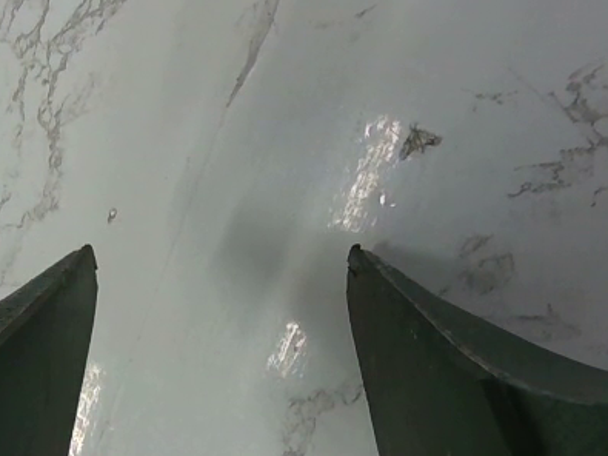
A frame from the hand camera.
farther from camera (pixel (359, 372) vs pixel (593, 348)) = Pixel (359, 372).
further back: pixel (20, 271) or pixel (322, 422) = Pixel (20, 271).
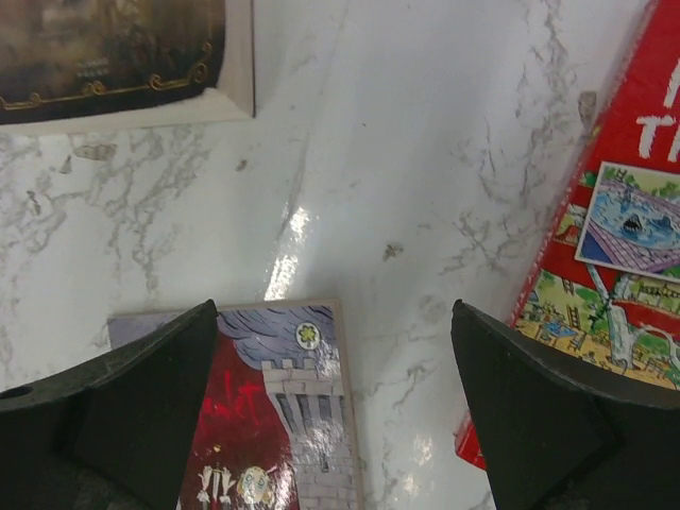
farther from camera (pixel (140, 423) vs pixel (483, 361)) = Pixel (483, 361).
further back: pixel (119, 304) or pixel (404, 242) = Pixel (119, 304).
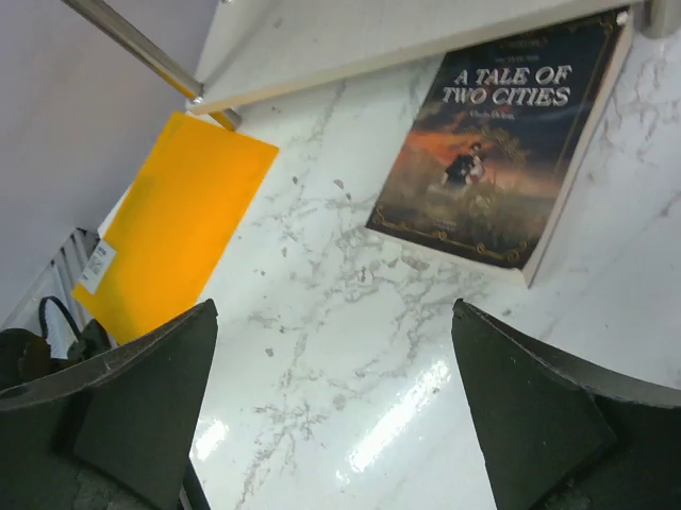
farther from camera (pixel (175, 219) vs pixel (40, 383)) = Pixel (175, 219).
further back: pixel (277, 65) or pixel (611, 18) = Pixel (277, 65).
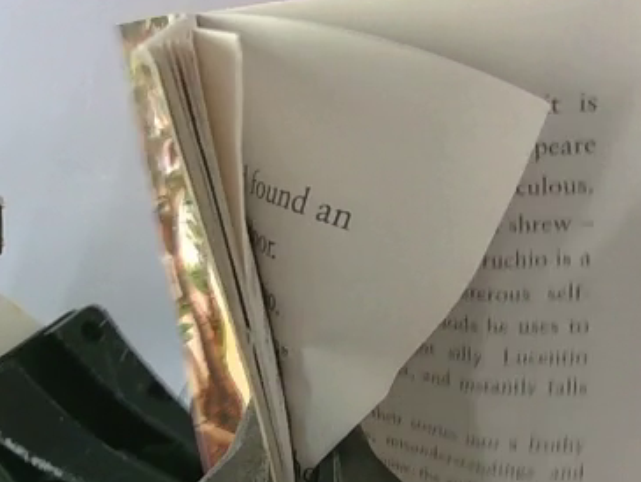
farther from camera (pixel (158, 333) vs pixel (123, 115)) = Pixel (158, 333).
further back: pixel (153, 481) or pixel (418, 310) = Pixel (153, 481).
